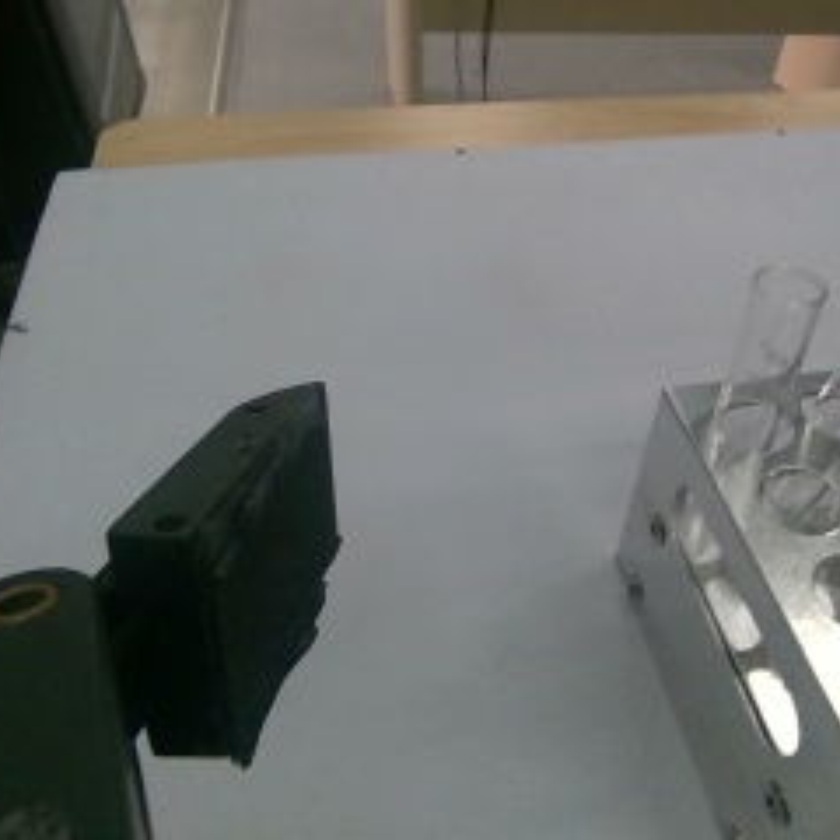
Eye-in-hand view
- For a 2.6 cm opening, is the test tube at <785, 288> narrow enough? Answer yes or no.
- yes
- What is the longest measurement of the test tube at <785, 288> (cm)? A rough figure will do. Reply in plain English.
- At its longest, the test tube at <785, 288> measures roughly 4 cm.
- Estimate the distance between the camera and the test tube at <785, 288>. In cm, please. A rough figure will do. Reply in plain English.
- The camera sees the test tube at <785, 288> at a depth of 15 cm.
